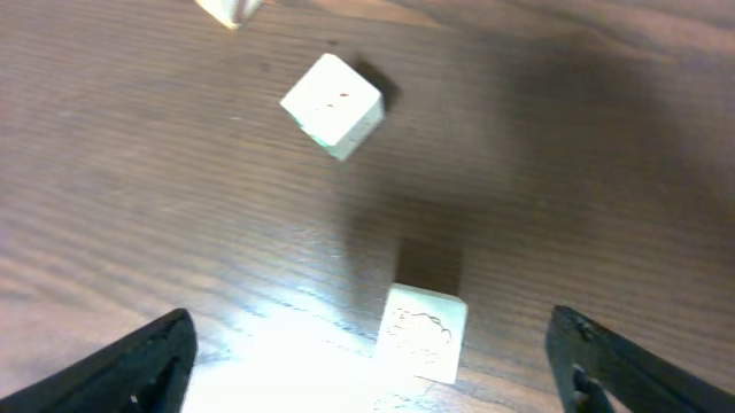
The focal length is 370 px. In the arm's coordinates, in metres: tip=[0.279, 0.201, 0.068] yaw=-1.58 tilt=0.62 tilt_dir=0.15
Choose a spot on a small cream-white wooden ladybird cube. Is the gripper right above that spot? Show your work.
Small cream-white wooden ladybird cube: pixel (333, 102)
Going straight down, the gripper lands at: (378, 318)
Gap right in the image ~ -0.018 m
Gap up in the image ~ 0.088 m
Image right, in the arm's axes = (cos(yaw), sin(yaw)) = (cos(-1.58), sin(-1.58)) = (-0.009, -1.000)
Image up, in the arm's axes = (-sin(yaw), cos(yaw)) = (1.000, -0.009)
Move = gap right * image right + gap up * image up = -0.018 * (-0.009, -1.000) + 0.088 * (1.000, -0.009) = (0.088, 0.017) m
Target = tip + move = (0.279, 0.201) + (0.088, 0.017) = (0.367, 0.218) m
Length of the move = sqrt(0.088**2 + 0.017**2) = 0.090 m
Lined up (within 0.02 m)? 0.090 >= 0.02, so no
